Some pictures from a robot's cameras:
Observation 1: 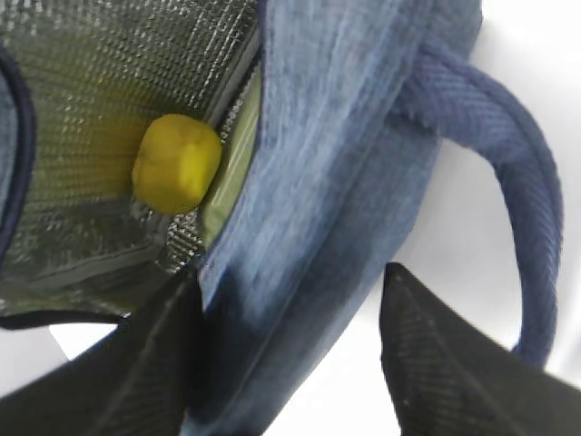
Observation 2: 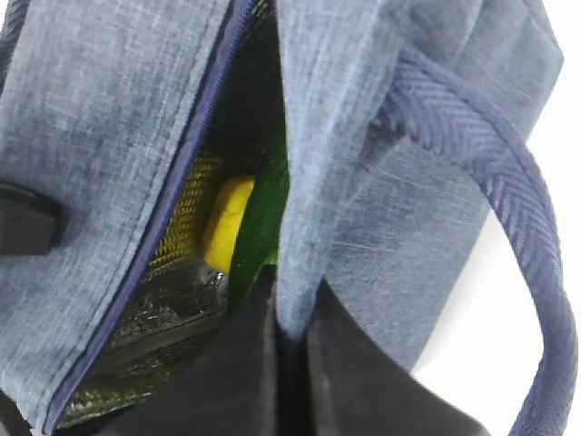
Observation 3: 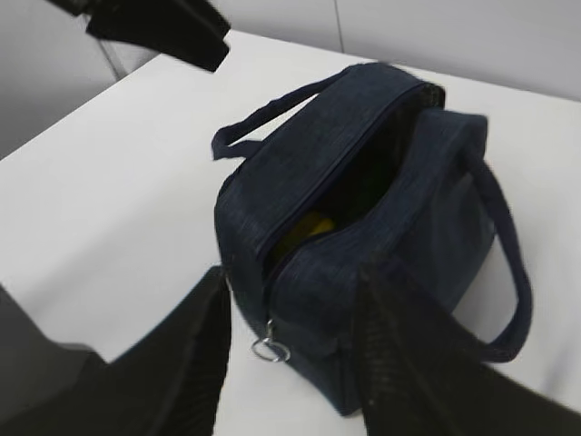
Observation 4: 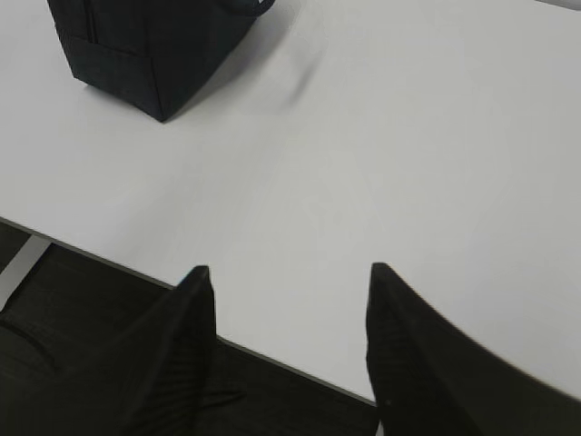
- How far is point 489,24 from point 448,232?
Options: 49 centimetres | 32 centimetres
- 32 centimetres
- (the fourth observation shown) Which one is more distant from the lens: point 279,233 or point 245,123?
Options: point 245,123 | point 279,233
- point 245,123
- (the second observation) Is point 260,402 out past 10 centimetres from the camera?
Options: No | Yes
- No
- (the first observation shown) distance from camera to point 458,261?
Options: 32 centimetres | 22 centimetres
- 22 centimetres
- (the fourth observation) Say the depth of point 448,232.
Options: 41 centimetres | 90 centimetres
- 41 centimetres
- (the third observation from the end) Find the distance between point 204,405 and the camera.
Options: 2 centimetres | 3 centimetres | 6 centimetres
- 6 centimetres
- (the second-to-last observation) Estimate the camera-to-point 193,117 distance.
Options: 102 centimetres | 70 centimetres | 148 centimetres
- 70 centimetres
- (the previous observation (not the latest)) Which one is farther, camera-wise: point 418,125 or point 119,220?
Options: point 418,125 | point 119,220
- point 119,220
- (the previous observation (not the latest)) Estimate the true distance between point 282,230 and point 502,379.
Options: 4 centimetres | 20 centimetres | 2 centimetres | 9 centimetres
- 20 centimetres
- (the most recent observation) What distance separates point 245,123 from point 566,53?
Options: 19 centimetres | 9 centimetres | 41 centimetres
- 41 centimetres
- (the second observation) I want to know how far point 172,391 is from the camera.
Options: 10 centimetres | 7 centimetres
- 7 centimetres
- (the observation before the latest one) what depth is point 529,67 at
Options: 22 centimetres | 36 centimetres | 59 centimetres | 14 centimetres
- 59 centimetres
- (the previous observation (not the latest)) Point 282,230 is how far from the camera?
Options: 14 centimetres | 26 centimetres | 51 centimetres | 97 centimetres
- 26 centimetres
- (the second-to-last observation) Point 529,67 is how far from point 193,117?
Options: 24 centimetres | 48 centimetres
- 48 centimetres
